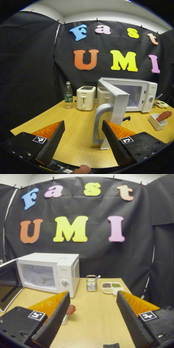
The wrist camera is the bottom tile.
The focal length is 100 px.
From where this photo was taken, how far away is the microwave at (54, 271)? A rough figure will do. 21 inches.
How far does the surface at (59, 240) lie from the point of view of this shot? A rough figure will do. 36 inches.
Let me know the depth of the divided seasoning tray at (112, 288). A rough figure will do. 26 inches.
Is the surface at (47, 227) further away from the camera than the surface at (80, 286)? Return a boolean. True
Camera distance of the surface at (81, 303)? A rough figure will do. 20 inches.
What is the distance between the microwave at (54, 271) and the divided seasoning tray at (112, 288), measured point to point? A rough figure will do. 17 inches.
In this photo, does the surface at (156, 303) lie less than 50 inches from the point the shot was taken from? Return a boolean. True
